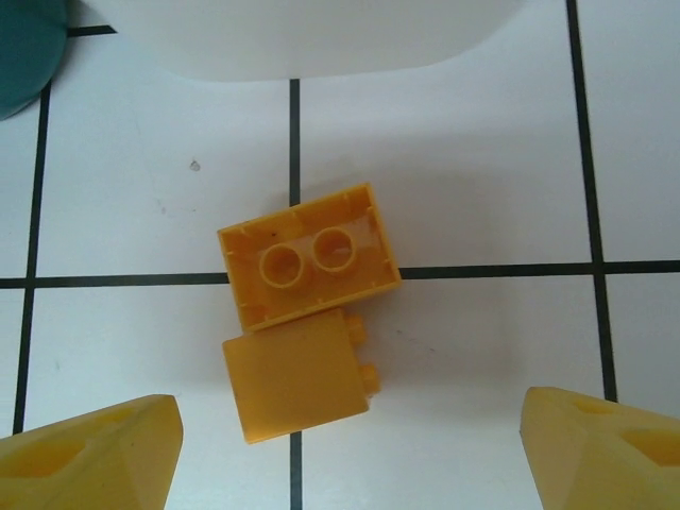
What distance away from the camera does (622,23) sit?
145 millimetres

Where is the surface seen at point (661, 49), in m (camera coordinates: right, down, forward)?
(0.110, -0.072, 0.142)

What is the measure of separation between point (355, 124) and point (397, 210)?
35mm

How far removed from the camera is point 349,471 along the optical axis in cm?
13.4

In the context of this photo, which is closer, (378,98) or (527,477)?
(527,477)

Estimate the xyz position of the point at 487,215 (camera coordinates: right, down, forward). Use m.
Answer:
(0.050, -0.015, 0.141)

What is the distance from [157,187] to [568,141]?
14.6 cm

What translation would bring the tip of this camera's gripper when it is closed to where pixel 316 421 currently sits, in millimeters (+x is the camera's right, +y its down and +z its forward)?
(-9, 13, 31)

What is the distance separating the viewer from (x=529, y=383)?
0.435ft

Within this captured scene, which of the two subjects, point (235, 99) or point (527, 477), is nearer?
point (527, 477)

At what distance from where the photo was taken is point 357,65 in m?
0.144

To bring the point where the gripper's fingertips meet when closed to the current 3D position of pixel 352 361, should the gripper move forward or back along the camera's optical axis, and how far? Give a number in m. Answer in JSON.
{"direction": "forward", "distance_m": 0.031}

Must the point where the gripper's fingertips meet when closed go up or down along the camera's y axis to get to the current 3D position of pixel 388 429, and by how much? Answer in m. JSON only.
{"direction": "down", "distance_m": 0.021}

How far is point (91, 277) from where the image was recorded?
0.152 metres

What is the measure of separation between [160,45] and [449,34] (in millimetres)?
92

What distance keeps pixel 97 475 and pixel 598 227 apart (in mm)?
149

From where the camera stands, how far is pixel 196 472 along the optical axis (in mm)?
139

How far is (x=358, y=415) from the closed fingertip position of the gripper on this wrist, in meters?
0.047

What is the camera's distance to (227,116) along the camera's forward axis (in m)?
0.155

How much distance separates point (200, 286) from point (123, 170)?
0.054 meters

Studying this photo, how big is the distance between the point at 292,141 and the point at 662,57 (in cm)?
13.0

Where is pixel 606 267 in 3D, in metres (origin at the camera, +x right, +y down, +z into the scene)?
(0.086, 0.002, 0.135)

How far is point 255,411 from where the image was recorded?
12.5 centimetres

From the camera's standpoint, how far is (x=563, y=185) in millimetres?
140
